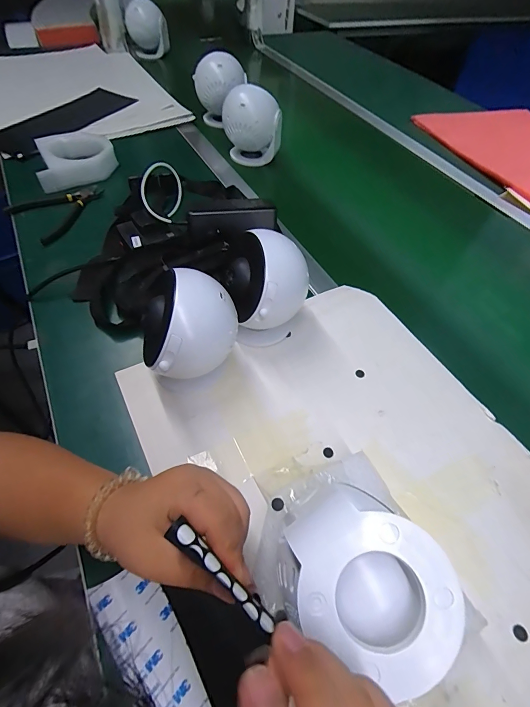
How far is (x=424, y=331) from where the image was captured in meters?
1.40

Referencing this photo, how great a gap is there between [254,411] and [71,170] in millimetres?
545

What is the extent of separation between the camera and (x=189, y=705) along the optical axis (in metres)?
0.25

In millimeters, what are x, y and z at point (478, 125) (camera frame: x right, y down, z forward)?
(544, -581, 905)

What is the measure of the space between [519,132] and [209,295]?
101.6 cm

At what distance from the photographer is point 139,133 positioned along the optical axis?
2.440 ft

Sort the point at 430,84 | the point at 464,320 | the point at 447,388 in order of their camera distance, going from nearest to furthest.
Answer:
the point at 447,388
the point at 430,84
the point at 464,320

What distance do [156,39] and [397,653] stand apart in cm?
141.6

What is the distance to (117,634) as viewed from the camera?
0.856 feet

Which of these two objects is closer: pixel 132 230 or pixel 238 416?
pixel 238 416

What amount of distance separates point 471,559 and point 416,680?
0.549ft

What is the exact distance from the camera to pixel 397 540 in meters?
0.20

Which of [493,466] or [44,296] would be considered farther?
[44,296]

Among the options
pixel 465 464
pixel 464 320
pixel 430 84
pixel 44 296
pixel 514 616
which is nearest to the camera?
pixel 514 616

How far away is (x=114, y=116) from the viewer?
2.591 ft

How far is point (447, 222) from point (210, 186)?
1018 mm

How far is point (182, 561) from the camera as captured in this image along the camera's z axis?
0.20 metres

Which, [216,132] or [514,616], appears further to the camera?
[216,132]

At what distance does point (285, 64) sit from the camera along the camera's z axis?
1023 millimetres

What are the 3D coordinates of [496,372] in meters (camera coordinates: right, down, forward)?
(0.803, 0.064, 1.230)

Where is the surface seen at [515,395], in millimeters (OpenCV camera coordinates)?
(842, 140, 1191)

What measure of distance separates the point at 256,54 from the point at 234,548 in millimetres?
1525

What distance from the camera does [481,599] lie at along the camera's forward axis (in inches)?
11.56
